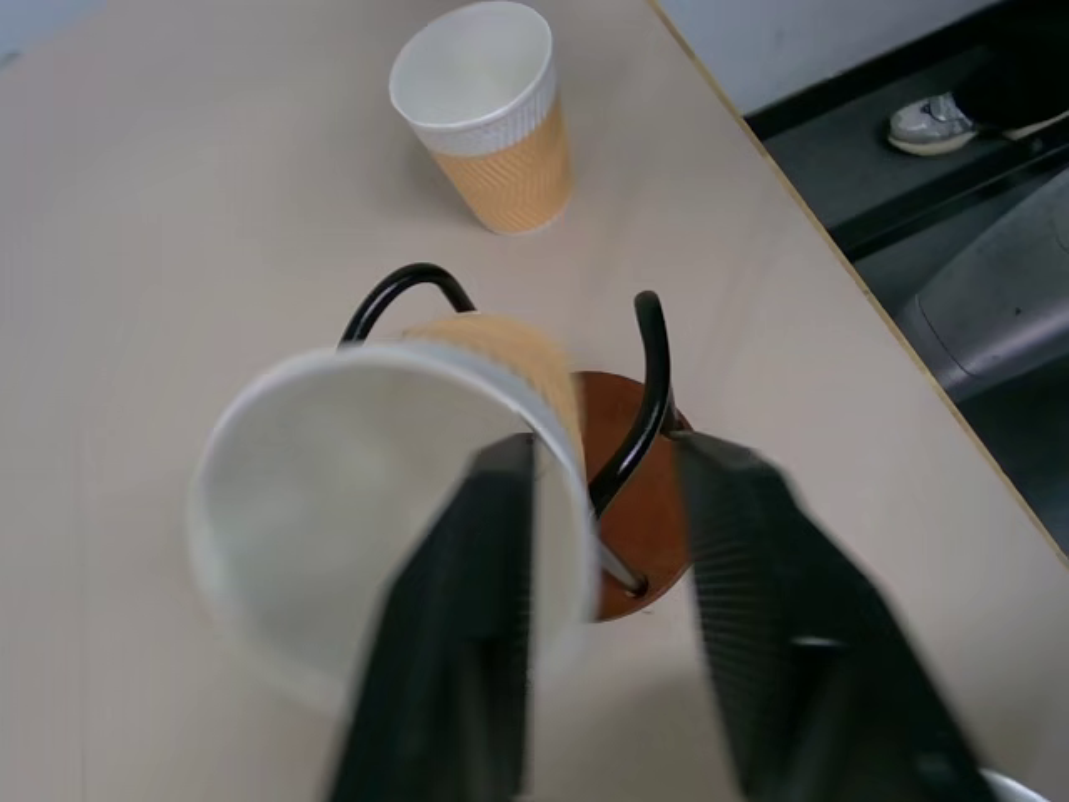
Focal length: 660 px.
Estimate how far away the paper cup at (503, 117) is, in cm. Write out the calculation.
Physical size ≈ 6.2 cm
Endpoints: (415, 130), (561, 109)
Apparent size = √((561 − 415)² + (130 − 109)²) = 148 px
Distance from the camera = focal length × physical size / apparent size = 660 × 6.2 / 148 = 27.6 cm
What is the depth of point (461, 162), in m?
0.276
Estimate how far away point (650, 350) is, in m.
0.144
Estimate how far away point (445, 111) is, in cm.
26.9
